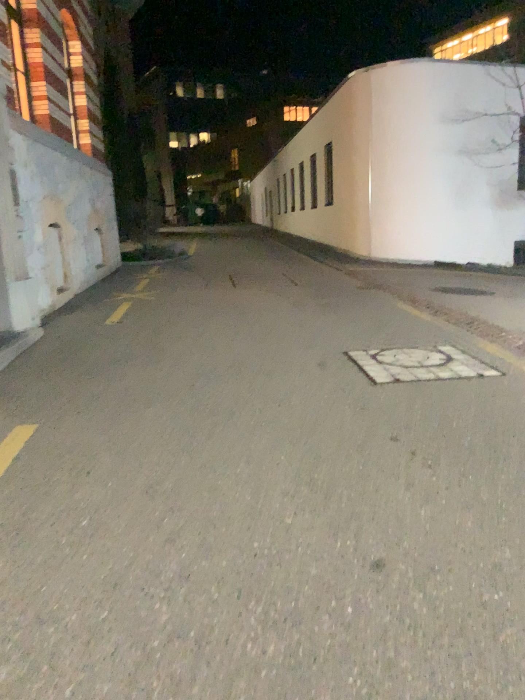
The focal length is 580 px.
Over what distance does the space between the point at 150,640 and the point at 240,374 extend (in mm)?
3118

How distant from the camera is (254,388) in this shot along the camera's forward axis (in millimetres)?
4656

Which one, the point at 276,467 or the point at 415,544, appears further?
the point at 276,467

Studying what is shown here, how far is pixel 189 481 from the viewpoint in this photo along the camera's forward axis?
311cm

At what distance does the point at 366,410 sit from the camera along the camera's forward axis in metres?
4.14

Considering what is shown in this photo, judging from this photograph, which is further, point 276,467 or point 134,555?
point 276,467

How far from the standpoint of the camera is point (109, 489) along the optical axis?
3.04 meters

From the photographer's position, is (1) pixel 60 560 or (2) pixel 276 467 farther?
(2) pixel 276 467

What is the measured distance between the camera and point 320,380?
4.80 m

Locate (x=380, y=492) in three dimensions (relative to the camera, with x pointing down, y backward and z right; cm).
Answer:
(76, -295, 60)

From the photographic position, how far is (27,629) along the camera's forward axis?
6.72 feet

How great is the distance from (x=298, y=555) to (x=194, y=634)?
60 centimetres

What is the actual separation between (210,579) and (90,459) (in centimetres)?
143

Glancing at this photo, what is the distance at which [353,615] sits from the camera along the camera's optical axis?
2.09 m

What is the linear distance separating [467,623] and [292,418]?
6.88 feet

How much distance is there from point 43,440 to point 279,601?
2.18 m

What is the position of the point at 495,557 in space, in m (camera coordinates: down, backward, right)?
(0.89, -2.39, 0.96)

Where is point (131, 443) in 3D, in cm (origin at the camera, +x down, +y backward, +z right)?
(63, -367, -82)

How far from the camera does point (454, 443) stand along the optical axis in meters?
3.52

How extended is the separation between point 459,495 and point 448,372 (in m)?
1.96

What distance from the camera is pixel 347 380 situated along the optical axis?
4.78 m
